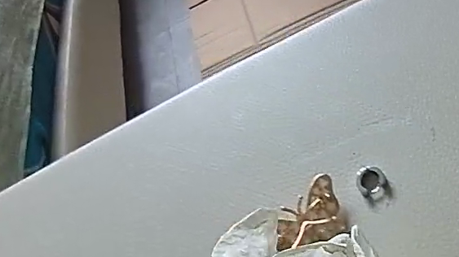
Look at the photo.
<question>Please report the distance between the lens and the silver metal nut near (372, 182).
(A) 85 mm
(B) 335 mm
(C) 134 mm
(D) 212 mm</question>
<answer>(D)</answer>
